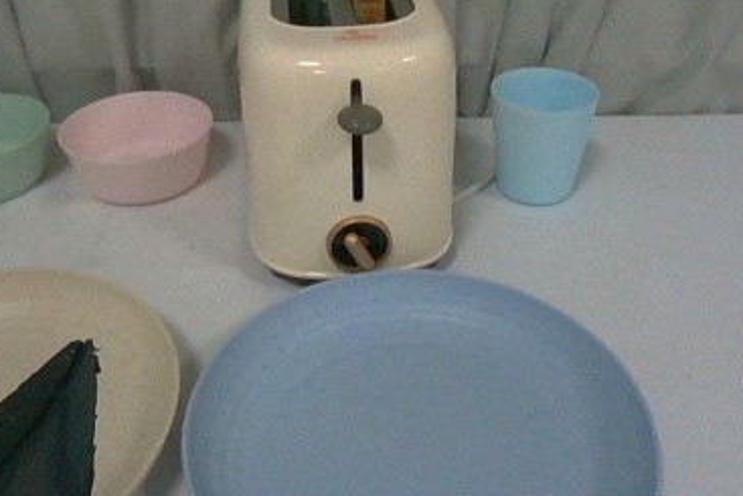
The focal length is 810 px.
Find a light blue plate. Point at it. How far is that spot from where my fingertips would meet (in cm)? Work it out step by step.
Where the fingertips would meet: pixel (389, 346), depth ≈ 10.0 cm
Light blue plate: pixel (422, 454), depth ≈ 39.9 cm
Ahead = object depth - fingertip depth = 39.9 - 10.0 = 29.9 cm
Right of the fingertips ≈ 3.9 cm
Down from the fingertips ≈ 12.1 cm
Straight-line distance = √(ahead² + right² + down²) = √(29.9² + 3.9² + 12.1²) = 32.5 cm
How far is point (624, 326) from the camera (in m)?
0.49
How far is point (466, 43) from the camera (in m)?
0.67
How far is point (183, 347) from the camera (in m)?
0.48
